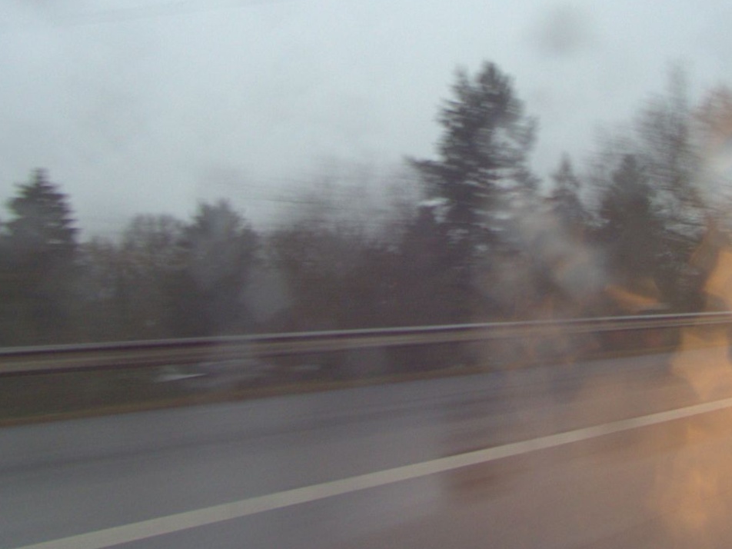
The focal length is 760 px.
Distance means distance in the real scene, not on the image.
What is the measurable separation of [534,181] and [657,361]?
137 feet

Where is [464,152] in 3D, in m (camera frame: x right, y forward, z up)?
(7.11, 54.58, 8.42)

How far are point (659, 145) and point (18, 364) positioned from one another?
29.6m

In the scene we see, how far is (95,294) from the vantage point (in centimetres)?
1416

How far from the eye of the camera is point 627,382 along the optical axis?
10.7 metres

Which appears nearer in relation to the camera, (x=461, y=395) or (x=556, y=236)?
(x=461, y=395)

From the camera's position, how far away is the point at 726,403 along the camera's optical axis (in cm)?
907

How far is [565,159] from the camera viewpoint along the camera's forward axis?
71.1 meters

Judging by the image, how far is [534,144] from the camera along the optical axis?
180ft

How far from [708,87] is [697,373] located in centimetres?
1061

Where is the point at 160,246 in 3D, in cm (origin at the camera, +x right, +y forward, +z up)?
(-369, 1393, 49)

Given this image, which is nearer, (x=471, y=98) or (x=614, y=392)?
(x=471, y=98)

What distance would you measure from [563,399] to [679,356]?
6.10 m

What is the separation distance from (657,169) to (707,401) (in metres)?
19.2

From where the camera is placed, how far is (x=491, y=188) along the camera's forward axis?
54847 millimetres

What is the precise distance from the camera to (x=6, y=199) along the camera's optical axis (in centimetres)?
8079

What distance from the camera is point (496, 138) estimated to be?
191 ft

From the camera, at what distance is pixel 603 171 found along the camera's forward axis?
3265 cm

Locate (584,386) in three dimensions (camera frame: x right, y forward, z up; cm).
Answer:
(301, 1034, -148)

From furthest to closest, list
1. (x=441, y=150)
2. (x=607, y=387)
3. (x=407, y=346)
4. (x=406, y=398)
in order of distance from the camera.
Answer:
(x=441, y=150) > (x=407, y=346) > (x=607, y=387) > (x=406, y=398)

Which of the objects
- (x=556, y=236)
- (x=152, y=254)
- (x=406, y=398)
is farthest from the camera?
(x=556, y=236)

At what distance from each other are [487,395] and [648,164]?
63.5 feet
